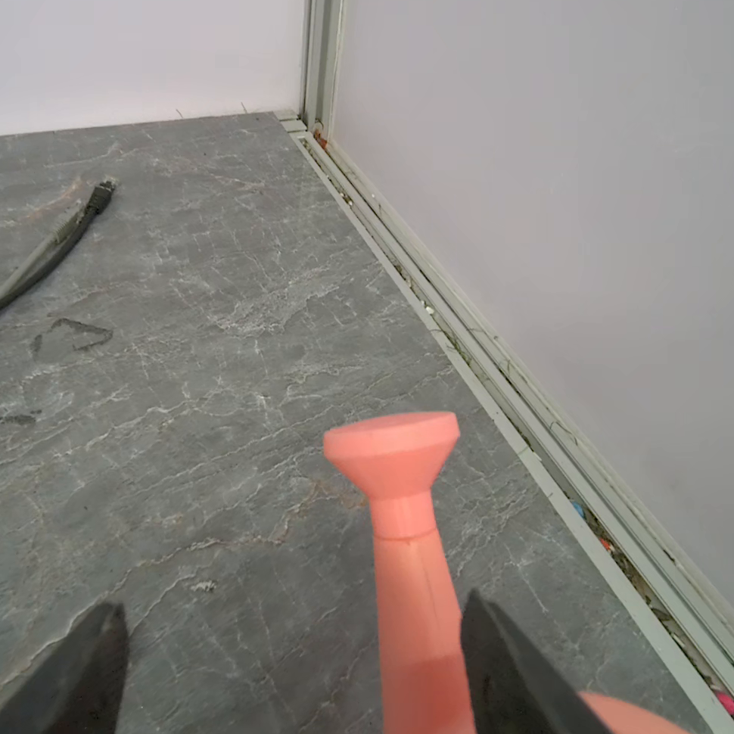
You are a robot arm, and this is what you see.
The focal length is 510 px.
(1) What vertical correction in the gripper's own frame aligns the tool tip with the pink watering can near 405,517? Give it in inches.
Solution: Go 0.9 in down.
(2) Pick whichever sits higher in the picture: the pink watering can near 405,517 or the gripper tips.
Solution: The pink watering can near 405,517 is higher in the picture.
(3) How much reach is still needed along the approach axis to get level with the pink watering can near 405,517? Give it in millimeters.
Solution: It's 49 mm.
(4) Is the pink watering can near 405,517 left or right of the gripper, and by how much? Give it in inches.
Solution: About 1.3 in right.
